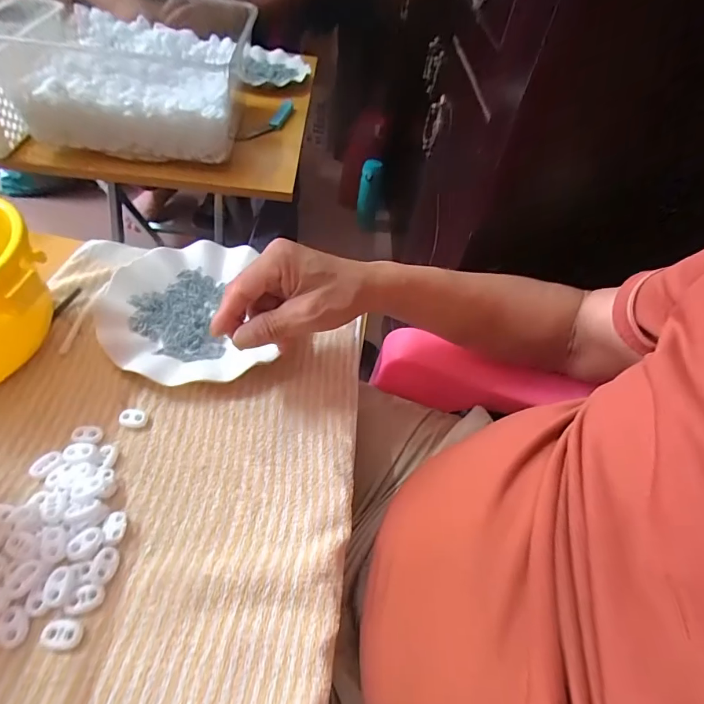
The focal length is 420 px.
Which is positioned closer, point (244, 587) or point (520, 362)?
point (244, 587)

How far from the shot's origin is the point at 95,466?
316 millimetres

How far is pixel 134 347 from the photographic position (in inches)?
15.07

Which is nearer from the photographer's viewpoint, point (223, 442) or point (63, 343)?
point (223, 442)

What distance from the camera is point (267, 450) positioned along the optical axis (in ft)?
1.148

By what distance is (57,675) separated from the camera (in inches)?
9.76

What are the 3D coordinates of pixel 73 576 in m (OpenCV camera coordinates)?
(-0.179, 0.144, 0.273)

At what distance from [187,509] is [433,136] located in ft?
2.067

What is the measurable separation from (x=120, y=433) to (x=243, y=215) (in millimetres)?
902

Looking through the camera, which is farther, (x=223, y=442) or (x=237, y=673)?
(x=223, y=442)

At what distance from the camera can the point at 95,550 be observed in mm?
283

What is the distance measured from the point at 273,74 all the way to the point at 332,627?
3.192 feet

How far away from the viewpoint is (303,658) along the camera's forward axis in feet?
0.867

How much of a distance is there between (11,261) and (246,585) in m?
0.286

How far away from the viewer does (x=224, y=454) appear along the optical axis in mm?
344

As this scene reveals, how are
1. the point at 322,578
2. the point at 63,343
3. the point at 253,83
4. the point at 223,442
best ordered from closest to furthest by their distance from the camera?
the point at 322,578, the point at 223,442, the point at 63,343, the point at 253,83

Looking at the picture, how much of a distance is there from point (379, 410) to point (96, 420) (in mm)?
251

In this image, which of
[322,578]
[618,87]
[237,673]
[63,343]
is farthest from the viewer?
[618,87]

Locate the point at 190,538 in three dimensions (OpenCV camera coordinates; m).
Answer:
(-0.115, 0.133, 0.302)

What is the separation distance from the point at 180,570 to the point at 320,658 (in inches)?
4.22

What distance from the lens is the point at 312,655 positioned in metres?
0.265

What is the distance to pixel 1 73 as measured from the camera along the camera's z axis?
0.511 meters

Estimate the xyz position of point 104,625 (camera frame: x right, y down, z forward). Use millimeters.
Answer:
(-154, 170, 264)
